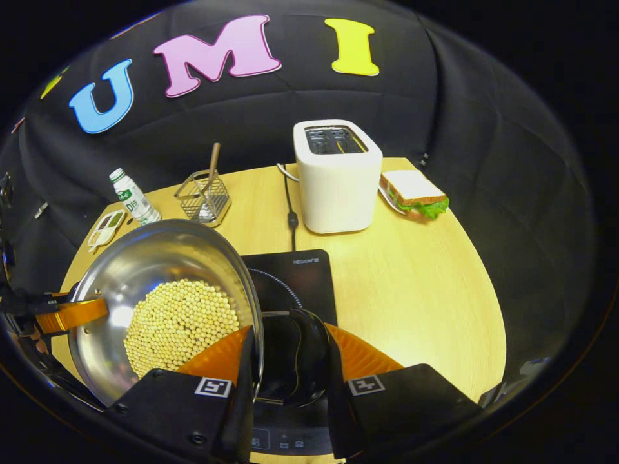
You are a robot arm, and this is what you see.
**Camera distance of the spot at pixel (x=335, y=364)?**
About 0.082 m

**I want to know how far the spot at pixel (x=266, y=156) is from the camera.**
About 0.674 m

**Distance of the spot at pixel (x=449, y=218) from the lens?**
About 0.368 m

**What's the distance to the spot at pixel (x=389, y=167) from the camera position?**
About 0.518 m

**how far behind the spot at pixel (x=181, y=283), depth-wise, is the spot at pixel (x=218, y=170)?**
About 0.474 m

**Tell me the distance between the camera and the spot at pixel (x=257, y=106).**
About 0.521 m

